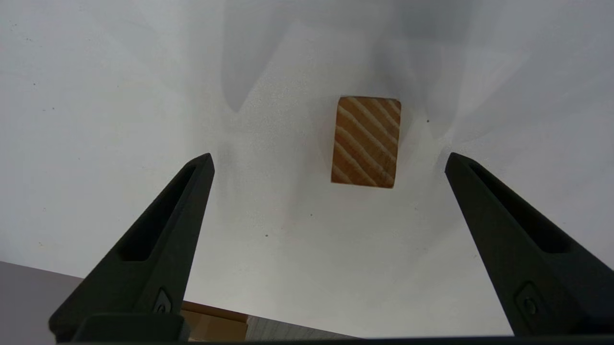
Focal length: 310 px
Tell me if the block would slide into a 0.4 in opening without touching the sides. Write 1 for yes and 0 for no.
0
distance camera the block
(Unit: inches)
5
